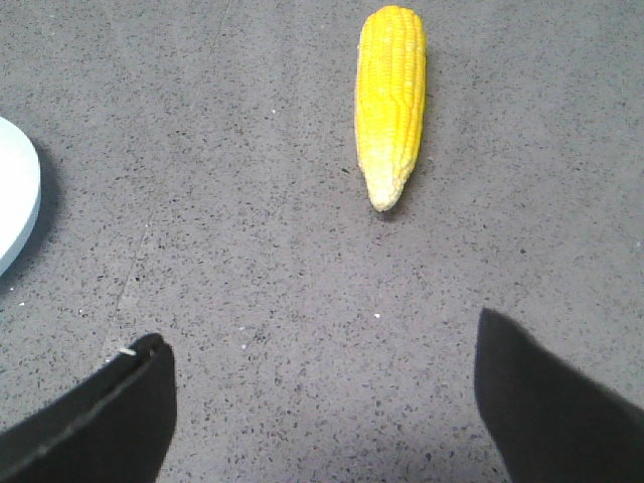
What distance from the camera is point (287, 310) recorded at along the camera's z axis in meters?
0.284

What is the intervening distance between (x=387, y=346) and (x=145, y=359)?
191 millimetres

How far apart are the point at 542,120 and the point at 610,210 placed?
0.090 meters

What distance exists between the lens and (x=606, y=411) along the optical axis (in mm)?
76

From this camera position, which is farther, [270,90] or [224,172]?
[270,90]

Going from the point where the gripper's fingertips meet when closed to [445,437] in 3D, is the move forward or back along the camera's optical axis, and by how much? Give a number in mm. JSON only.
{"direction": "forward", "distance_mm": 128}

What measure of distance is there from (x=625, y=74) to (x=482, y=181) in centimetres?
18.4

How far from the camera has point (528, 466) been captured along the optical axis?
93mm

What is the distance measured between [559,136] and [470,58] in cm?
10.6

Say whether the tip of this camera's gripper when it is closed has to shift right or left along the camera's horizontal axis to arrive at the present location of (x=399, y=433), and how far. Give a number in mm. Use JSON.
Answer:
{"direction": "right", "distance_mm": 37}

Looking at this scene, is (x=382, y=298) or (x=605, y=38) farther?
(x=605, y=38)

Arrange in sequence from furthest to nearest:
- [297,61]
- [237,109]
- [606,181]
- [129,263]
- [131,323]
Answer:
[297,61], [237,109], [606,181], [129,263], [131,323]

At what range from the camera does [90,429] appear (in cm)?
7.8

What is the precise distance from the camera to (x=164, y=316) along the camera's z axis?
28.1cm

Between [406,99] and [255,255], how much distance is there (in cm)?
14.2

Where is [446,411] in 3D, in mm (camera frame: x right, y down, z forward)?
(64, 92, 252)

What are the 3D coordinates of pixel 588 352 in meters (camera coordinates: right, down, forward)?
(0.146, 0.067, 0.271)

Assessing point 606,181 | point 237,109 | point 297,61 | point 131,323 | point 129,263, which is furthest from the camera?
point 297,61

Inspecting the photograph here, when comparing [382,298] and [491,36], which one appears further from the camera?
[491,36]

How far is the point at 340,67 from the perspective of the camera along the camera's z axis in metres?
0.415

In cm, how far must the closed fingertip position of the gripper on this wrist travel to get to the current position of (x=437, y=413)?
15.8

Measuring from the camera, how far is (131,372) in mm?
93

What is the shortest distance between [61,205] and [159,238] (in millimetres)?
72

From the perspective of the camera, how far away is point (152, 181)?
0.339m

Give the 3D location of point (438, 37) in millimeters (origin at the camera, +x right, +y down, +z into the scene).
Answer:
(106, -170, 441)

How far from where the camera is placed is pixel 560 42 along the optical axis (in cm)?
43.9

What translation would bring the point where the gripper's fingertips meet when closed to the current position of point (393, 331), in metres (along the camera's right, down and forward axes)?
(0.039, 0.025, 0.160)
